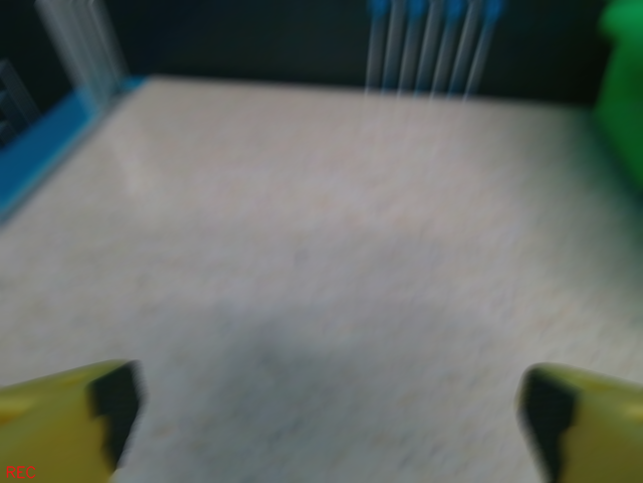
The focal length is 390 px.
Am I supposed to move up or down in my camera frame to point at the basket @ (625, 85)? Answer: Up.
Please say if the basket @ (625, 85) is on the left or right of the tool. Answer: Right.
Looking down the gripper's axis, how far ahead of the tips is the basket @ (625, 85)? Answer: 11.3 in.
